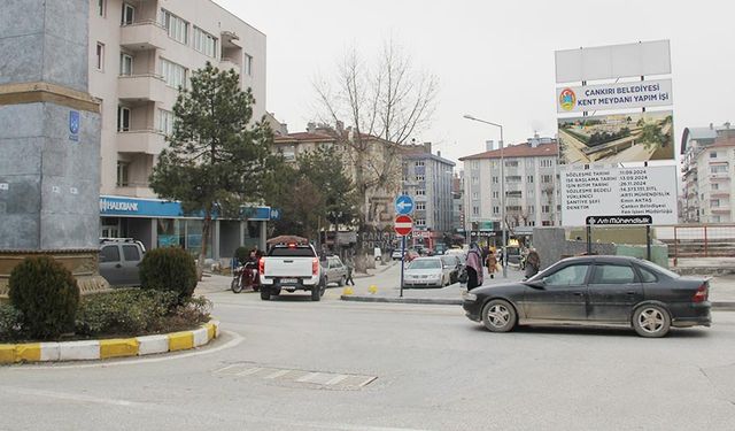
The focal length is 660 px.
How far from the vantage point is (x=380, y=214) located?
31922 mm

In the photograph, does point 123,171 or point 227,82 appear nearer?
point 227,82

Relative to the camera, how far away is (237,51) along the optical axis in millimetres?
51719

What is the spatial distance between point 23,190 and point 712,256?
108 feet

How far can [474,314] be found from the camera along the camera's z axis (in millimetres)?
12664

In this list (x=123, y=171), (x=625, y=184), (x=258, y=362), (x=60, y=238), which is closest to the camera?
(x=258, y=362)

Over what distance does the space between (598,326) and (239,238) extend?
134 ft

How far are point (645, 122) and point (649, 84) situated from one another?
1.25 m

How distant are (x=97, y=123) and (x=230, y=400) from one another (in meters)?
7.26

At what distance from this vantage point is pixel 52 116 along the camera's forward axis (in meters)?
11.1

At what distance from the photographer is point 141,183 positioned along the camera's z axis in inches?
1571

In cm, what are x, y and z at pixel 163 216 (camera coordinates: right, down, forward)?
(-1224, 7, 3947)

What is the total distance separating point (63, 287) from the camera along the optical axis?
9188mm

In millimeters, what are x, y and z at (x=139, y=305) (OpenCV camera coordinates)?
(-3491, 1372, 10070)

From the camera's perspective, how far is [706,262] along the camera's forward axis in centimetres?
3050

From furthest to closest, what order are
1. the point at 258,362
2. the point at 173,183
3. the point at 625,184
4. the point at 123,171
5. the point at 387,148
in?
the point at 387,148, the point at 123,171, the point at 173,183, the point at 625,184, the point at 258,362

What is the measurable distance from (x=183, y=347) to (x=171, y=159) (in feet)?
72.1

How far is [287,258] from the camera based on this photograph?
21641 mm

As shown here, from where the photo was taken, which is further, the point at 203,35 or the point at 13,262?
the point at 203,35

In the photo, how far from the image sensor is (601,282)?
39.0ft

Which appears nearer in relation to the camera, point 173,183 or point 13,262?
point 13,262

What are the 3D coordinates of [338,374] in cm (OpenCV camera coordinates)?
(-38, 204, 845)

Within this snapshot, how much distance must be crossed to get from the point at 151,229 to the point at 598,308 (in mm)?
32442
